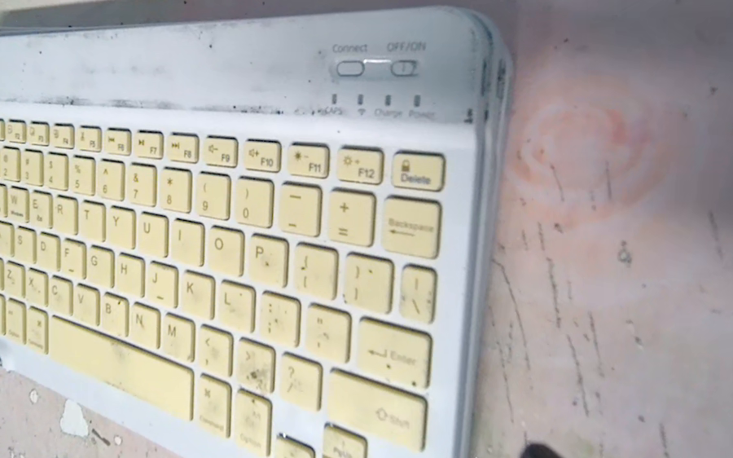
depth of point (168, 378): 204 millimetres
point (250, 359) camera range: 189 millimetres
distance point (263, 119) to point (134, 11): 87 millimetres
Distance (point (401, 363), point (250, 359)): 52 millimetres
